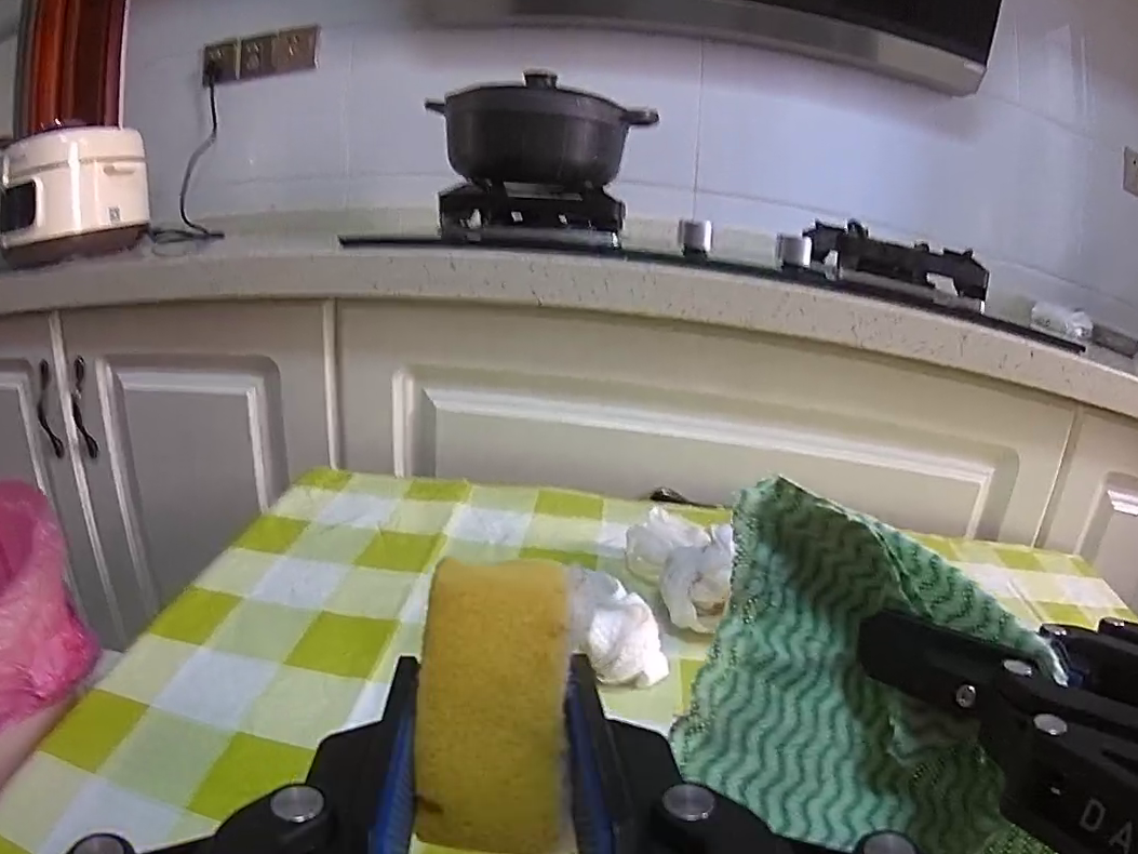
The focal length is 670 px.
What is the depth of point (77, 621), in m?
0.36
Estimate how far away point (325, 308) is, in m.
0.59
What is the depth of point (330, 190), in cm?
107.9
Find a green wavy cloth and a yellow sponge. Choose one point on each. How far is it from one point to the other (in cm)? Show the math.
Green wavy cloth: pixel (812, 691), depth: about 15.8 cm
Yellow sponge: pixel (493, 702), depth: about 10.2 cm
Offset across the image: about 8.6 cm
Depth offset = 15.8 - 10.2 = 5.6 cm
Straight-line distance = sqrt(offset across the image^2 + depth offset^2) = sqrt(8.6^2 + 5.6^2) = 10.3 cm
